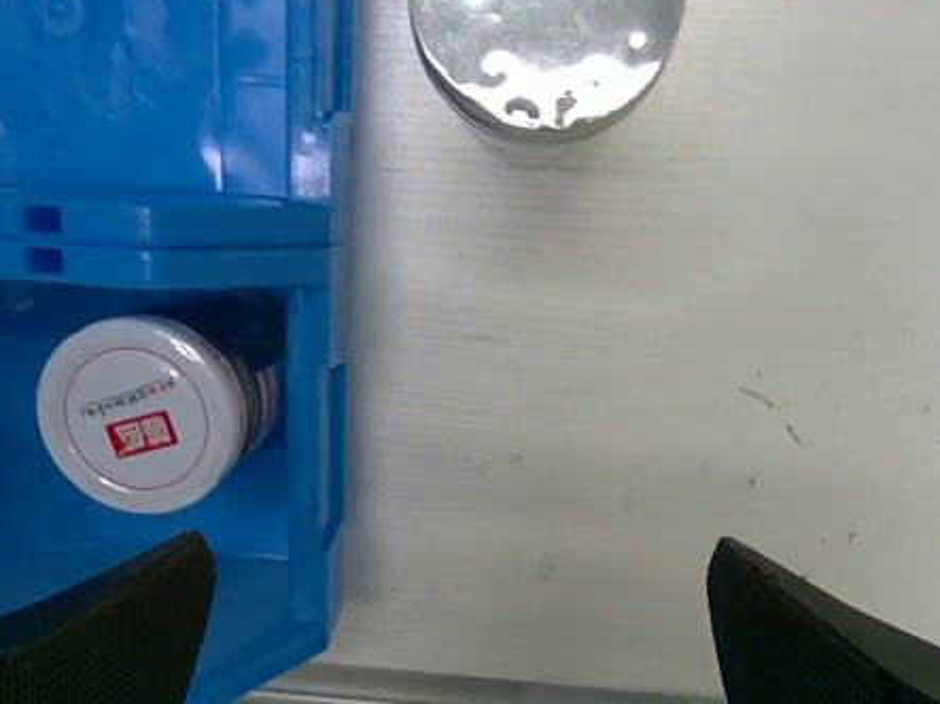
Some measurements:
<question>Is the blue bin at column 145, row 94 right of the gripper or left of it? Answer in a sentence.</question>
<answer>The lateral correction needed for the blue bin at column 145, row 94 is to the left.</answer>
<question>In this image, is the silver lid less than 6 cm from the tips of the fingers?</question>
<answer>no</answer>
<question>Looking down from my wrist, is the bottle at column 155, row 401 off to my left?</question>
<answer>yes</answer>
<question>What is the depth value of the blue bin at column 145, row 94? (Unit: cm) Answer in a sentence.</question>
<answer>From the lens, the blue bin at column 145, row 94 is about 30.8 cm away.</answer>
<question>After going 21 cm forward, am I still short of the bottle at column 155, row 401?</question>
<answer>no</answer>
